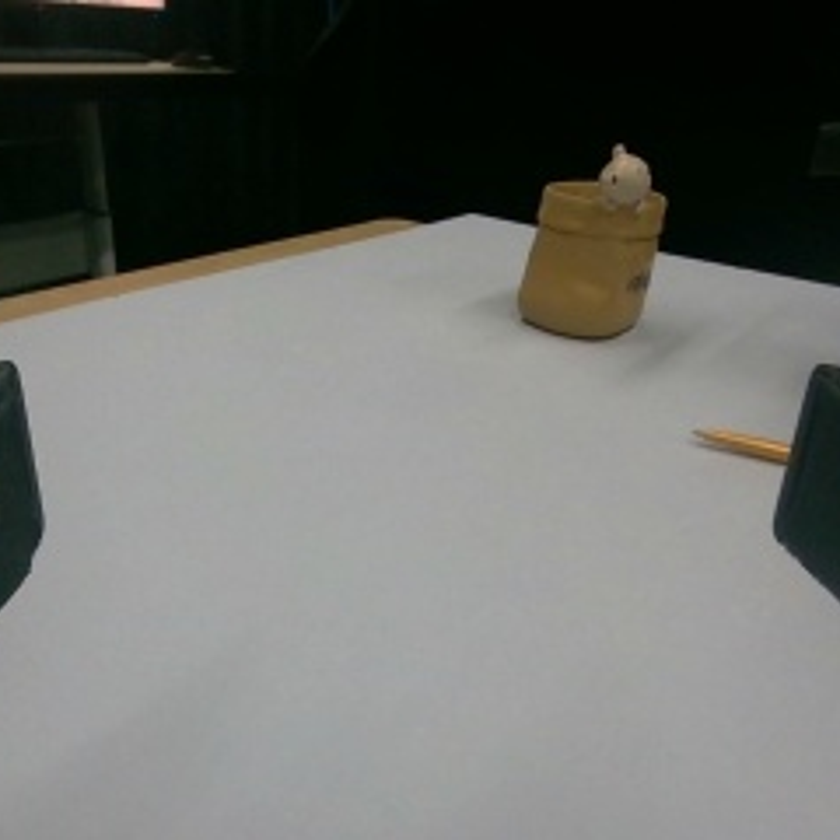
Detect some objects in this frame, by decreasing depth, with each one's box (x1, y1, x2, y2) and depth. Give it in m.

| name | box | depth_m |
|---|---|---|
| tan cup | [518, 182, 665, 340] | 0.434 |
| small white pig figurine | [598, 144, 651, 214] | 0.409 |
| yellow pencil | [696, 430, 791, 466] | 0.326 |

